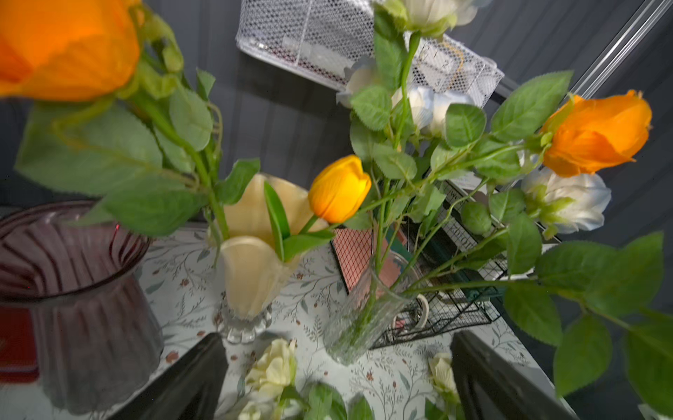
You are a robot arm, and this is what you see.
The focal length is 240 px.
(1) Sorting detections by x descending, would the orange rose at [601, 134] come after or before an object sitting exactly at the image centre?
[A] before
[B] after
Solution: A
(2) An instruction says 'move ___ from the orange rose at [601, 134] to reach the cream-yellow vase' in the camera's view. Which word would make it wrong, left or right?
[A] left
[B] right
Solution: B
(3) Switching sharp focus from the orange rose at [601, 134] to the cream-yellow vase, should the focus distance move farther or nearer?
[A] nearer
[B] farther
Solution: B
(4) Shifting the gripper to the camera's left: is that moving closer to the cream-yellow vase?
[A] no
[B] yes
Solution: B
